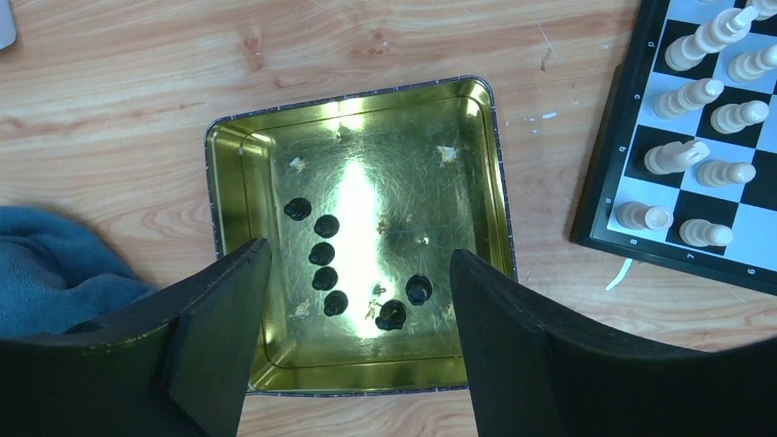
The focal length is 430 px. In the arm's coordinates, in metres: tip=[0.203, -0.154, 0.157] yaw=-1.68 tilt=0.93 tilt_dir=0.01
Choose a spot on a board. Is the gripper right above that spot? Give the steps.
Board: at (737, 206)
Spot straight below the gripper: (395, 238)
Gap right in the picture ≈ 0.197 m
Gap up in the picture ≈ 0.024 m
Picture right, in the arm's axes = (cos(yaw), sin(yaw)) = (cos(-1.68), sin(-1.68)) = (-0.109, -0.994)
Picture up, in the arm's axes = (-sin(yaw), cos(yaw)) = (0.994, -0.109)
Move = gap right * picture right + gap up * picture up = 0.197 * (-0.109, -0.994) + 0.024 * (0.994, -0.109) = (0.002, -0.198) m
Target = tip + move = (0.203, -0.154) + (0.002, -0.198) = (0.205, -0.352) m
Distance to move = sqrt(0.002^2 + (-0.198)^2) = 0.198 m
Lined up (within 0.02 m)? 0.198 >= 0.02, so no
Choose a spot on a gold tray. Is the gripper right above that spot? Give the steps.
Gold tray: at (386, 154)
Spot straight below the gripper: (395, 238)
Gap right in the picture ≈ -0.006 m
Gap up in the picture ≈ 0.057 m
Picture right, in the arm's axes = (cos(yaw), sin(yaw)) = (cos(-1.68), sin(-1.68)) = (-0.109, -0.994)
Picture up, in the arm's axes = (-sin(yaw), cos(yaw)) = (0.994, -0.109)
Move = gap right * picture right + gap up * picture up = -0.006 * (-0.109, -0.994) + 0.057 * (0.994, -0.109) = (0.057, 0.000) m
Target = tip + move = (0.203, -0.154) + (0.057, 0.000) = (0.260, -0.154) m
Distance to move = sqrt(0.057^2 + 0.000^2) = 0.057 m
Lined up (within 0.02 m)? 0.057 >= 0.02, so no
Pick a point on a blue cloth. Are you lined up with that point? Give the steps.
Blue cloth: at (27, 276)
Spot straight below the gripper: (395, 238)
Gap right in the picture ≈ -0.230 m
Gap up in the picture ≈ -0.027 m
Picture right, in the arm's axes = (cos(yaw), sin(yaw)) = (cos(-1.68), sin(-1.68)) = (-0.109, -0.994)
Picture up, in the arm's axes = (-sin(yaw), cos(yaw)) = (0.994, -0.109)
Move = gap right * picture right + gap up * picture up = -0.230 * (-0.109, -0.994) + (-0.027) * (0.994, -0.109) = (-0.002, 0.232) m
Target = tip + move = (0.203, -0.154) + (-0.002, 0.232) = (0.201, 0.078) m
Distance to move = sqrt((-0.002)^2 + 0.232^2) = 0.232 m
Lined up (within 0.02 m)? 0.232 >= 0.02, so no
